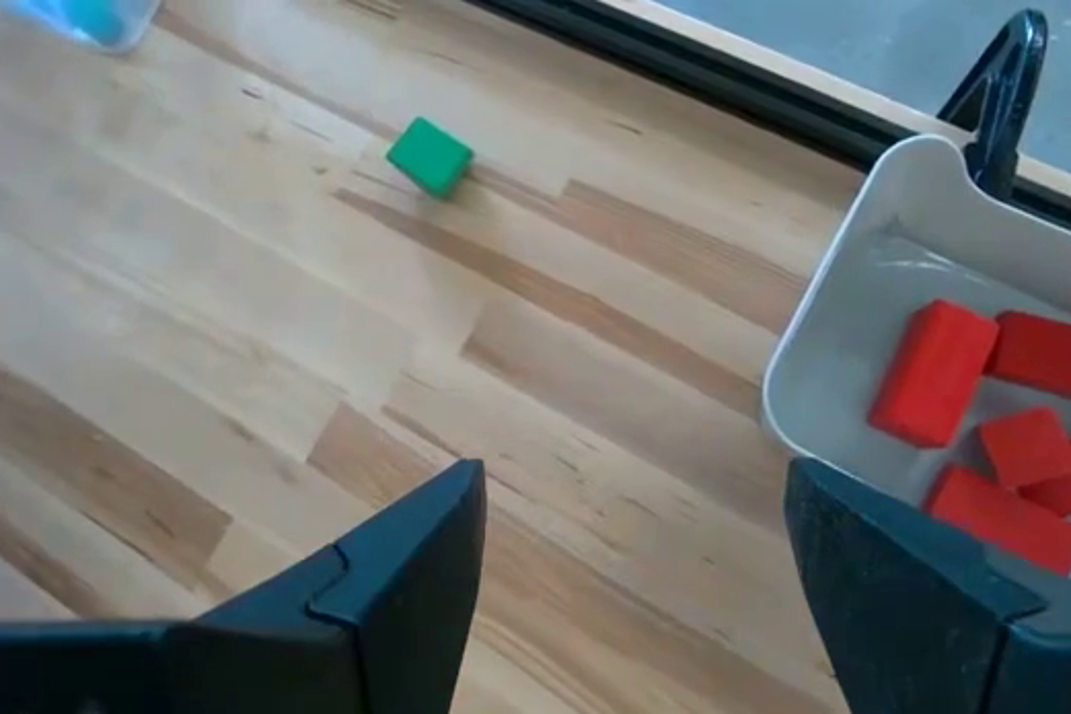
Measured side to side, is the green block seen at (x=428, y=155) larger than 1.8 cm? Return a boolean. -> true
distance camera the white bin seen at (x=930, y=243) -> approx. 33.0 cm
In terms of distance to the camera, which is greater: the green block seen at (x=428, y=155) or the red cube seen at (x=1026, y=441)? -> the green block
